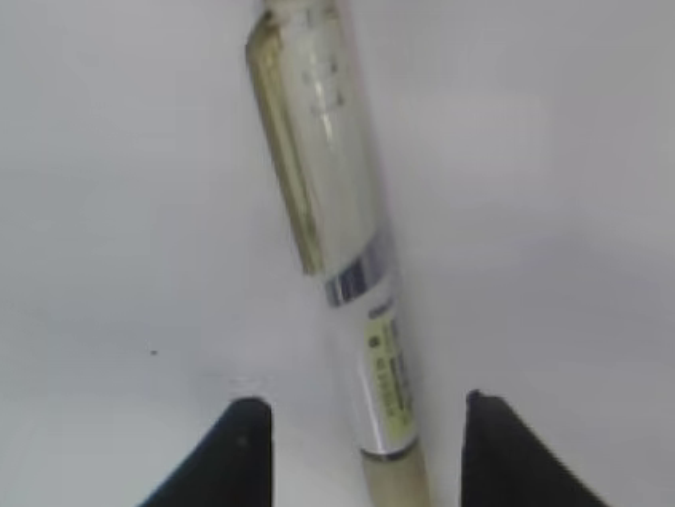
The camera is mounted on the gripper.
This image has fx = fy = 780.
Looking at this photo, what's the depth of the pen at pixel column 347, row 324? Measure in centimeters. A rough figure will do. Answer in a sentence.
The pen at pixel column 347, row 324 sits 13cm from the camera.

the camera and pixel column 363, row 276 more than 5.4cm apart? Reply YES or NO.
YES.

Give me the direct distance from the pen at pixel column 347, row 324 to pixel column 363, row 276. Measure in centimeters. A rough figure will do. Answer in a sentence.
The distance from the pen at pixel column 347, row 324 to pixel column 363, row 276 is 1cm.

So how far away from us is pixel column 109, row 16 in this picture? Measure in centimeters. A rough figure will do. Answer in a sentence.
From where the picture was taken, pixel column 109, row 16 is about 12cm away.

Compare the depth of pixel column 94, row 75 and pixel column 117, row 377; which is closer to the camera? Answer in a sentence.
Measured from the camera, the closer of pixel column 94, row 75 and pixel column 117, row 377 is pixel column 94, row 75.

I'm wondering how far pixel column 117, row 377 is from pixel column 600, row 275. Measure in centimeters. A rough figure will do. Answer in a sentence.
The distance of pixel column 600, row 275 from pixel column 117, row 377 is about 9cm.

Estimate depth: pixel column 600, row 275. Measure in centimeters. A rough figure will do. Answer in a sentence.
Measured from the camera, pixel column 600, row 275 is 14cm away.

